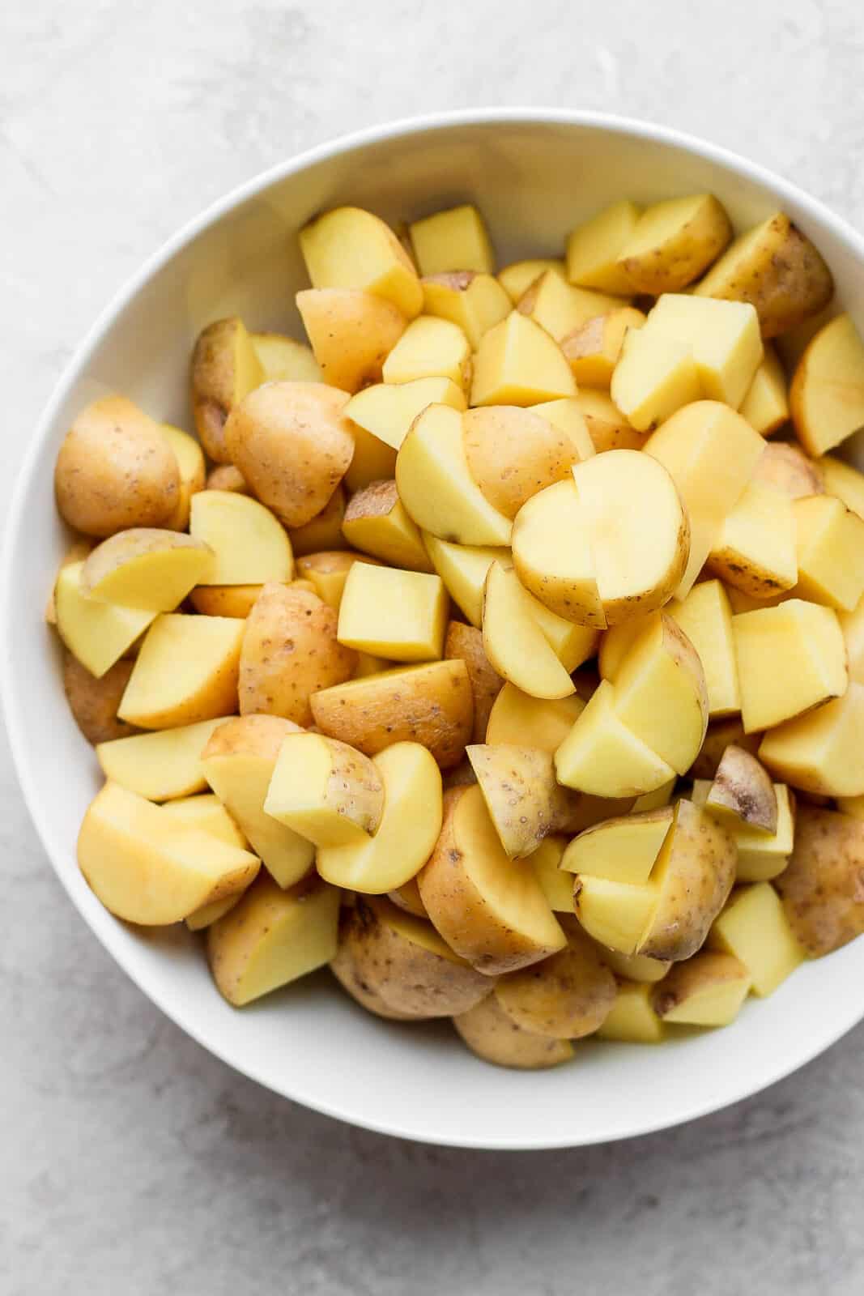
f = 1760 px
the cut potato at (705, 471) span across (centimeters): 3
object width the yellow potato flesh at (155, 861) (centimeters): 3
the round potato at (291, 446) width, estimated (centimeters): 3
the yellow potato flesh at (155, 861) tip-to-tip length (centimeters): 4
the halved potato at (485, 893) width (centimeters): 3
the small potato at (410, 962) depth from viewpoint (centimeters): 44
